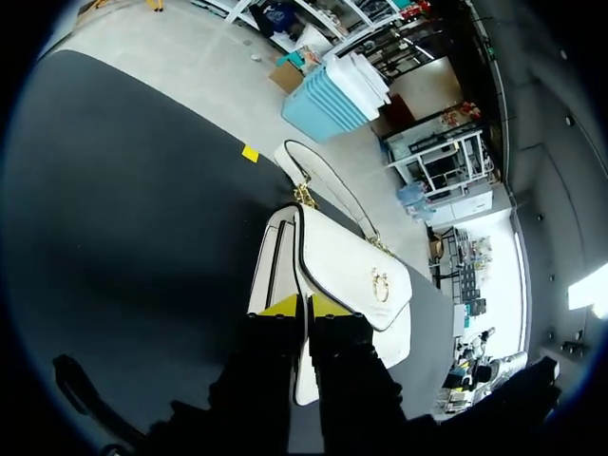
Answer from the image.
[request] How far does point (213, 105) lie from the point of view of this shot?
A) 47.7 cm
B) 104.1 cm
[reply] B
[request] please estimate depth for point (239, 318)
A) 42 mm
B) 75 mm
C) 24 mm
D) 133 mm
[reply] D
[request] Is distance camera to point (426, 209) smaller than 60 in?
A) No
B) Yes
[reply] A
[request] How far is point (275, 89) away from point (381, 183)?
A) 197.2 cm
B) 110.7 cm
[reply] A
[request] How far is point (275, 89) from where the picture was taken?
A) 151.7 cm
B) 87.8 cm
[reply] A
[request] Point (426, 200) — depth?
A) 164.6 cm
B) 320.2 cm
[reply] B
